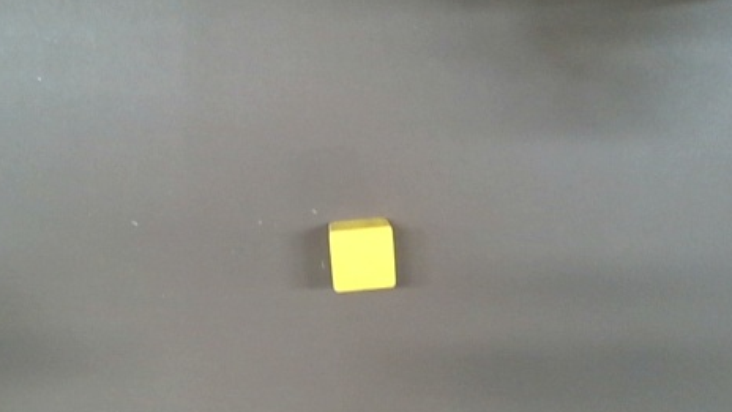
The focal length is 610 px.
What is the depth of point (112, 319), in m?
0.54
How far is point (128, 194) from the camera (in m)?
0.52
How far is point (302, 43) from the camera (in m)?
0.48
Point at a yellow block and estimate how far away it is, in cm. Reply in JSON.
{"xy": [360, 242], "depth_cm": 45.7}
